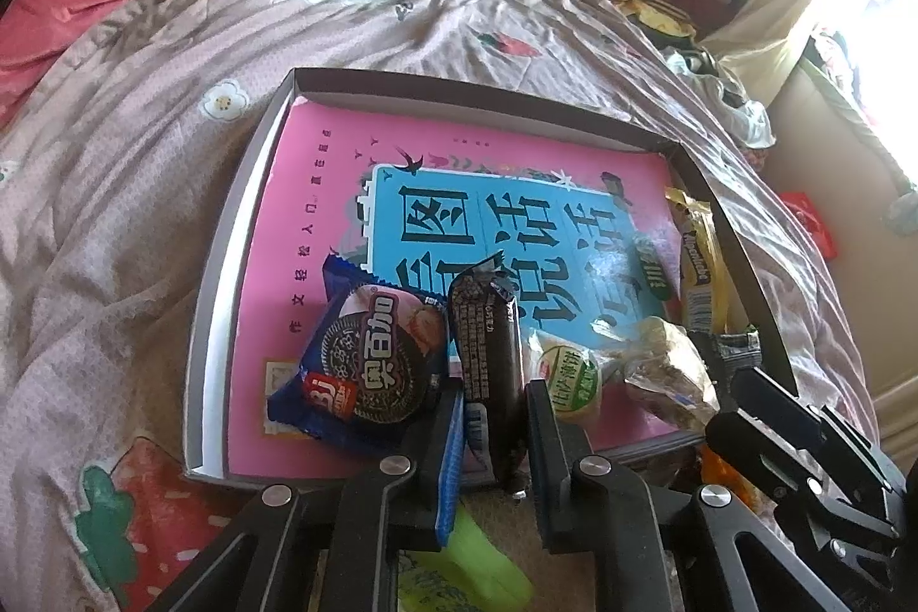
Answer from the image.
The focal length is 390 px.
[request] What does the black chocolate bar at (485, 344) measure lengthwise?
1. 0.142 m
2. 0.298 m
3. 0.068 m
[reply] 3.
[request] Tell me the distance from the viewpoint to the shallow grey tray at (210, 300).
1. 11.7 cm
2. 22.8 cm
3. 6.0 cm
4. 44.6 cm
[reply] 1.
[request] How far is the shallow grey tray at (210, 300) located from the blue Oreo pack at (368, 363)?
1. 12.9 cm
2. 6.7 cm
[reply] 2.
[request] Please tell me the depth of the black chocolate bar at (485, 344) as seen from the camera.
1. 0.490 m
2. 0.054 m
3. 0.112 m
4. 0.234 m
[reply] 3.
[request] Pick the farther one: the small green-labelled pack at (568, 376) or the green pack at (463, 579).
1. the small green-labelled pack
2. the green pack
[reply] 1.
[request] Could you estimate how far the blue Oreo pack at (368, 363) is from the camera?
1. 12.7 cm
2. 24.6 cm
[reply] 1.
